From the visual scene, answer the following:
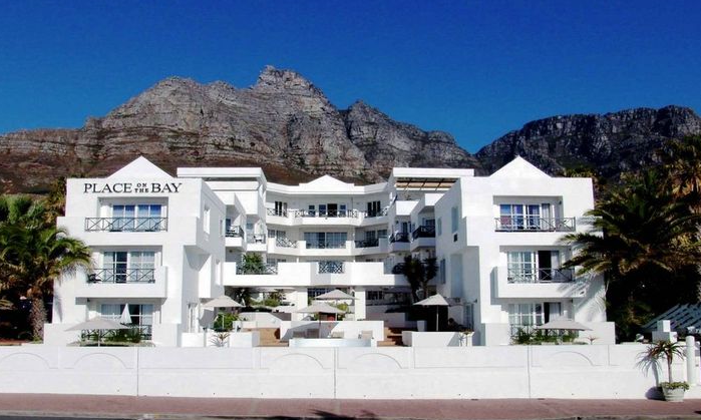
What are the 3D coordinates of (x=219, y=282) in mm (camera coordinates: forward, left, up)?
(41883, 7717, -4243)

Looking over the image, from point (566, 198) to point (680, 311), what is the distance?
295 inches

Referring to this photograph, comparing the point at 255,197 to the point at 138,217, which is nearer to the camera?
the point at 138,217

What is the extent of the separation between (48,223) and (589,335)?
87.3 ft

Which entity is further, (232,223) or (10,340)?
(232,223)

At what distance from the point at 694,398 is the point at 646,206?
1226 centimetres

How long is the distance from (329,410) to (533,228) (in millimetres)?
18521

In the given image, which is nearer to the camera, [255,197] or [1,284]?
[1,284]

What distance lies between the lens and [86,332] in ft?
106

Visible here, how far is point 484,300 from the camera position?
34.1 m

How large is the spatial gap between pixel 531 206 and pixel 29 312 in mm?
26091

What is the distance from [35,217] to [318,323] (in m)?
15.3

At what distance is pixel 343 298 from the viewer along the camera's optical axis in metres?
36.8

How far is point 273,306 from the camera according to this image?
45.0 meters

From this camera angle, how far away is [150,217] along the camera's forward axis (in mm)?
35419

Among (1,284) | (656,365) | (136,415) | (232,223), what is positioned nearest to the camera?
(136,415)

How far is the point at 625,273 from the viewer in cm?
3208

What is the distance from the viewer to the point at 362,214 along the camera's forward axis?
56.0 metres

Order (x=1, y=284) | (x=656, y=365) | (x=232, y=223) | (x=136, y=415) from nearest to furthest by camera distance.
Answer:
1. (x=136, y=415)
2. (x=656, y=365)
3. (x=1, y=284)
4. (x=232, y=223)

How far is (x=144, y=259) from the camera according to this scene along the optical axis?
34473 millimetres

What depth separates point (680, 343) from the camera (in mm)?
23738

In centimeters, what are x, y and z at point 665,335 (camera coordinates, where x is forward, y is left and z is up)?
(2425, -1068, -425)

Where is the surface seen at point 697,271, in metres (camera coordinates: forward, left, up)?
(34.51, -16.74, -2.95)
